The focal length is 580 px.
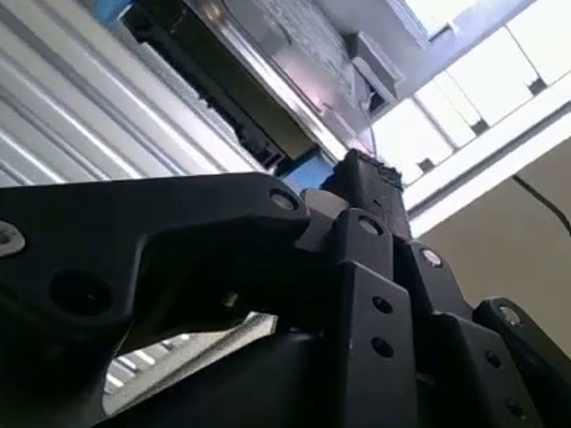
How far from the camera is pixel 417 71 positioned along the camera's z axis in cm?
31.4

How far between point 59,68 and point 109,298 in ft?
0.989

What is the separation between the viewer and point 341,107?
21.0 cm

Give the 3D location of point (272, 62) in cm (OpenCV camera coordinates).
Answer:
(-0.4, -4.6, 17.7)

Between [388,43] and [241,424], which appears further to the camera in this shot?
[388,43]

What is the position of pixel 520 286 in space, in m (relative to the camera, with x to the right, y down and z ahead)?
(0.567, 0.176, 1.343)

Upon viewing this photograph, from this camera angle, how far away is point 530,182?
115.6 cm

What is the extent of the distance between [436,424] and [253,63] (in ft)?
0.404

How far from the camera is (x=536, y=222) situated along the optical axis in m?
1.235

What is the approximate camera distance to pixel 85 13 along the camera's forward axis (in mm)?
321

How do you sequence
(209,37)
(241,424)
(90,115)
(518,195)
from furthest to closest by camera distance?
(518,195) > (90,115) > (209,37) > (241,424)

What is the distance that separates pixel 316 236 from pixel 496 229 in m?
1.240

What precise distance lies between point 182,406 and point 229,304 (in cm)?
4.2

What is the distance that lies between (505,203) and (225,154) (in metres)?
0.997

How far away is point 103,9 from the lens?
0.513ft

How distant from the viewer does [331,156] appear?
0.606 ft

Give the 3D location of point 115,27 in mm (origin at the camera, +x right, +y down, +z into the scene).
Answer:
(-91, -101, 324)

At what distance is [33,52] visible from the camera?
336mm

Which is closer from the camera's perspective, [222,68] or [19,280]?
[19,280]

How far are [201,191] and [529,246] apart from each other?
1.311 m

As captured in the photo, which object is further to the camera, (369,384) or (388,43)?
(388,43)

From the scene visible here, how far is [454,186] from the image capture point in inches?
14.11

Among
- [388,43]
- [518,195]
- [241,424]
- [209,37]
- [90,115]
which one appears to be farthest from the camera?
[518,195]
